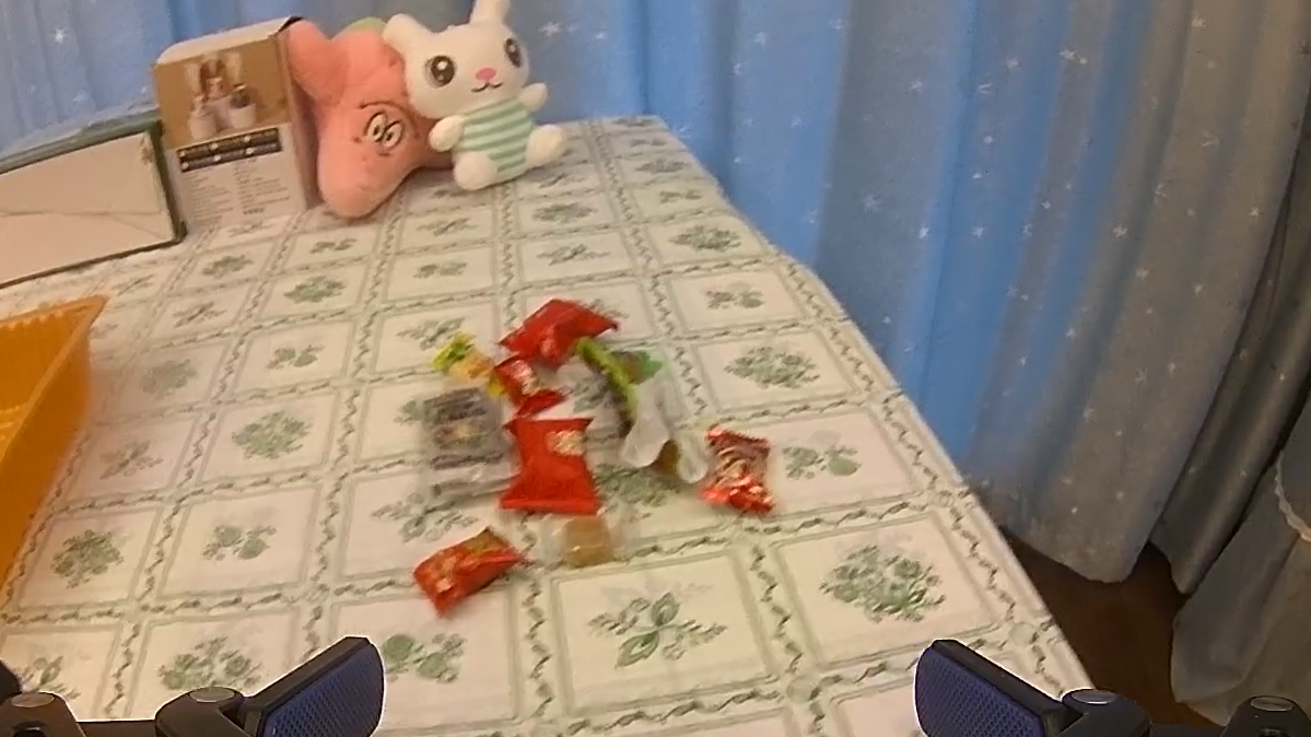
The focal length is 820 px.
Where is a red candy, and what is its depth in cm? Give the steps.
Location: (460, 570)
Edges: (425, 593), (504, 539)
Size in pixels = √((504 - 425)² + (593 - 539)²) = 96 px
Physical size ≈ 4.3 cm
Distance from the camera = focal length · physical size / size in pixels = 820 · 4.3 / 96 = 36.7 cm
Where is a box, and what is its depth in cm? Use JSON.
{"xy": [235, 120], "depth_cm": 65.7}
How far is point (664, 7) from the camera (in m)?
0.858
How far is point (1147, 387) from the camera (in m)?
1.058
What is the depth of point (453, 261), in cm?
60.7
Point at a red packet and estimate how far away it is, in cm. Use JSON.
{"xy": [551, 480], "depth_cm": 39.5}
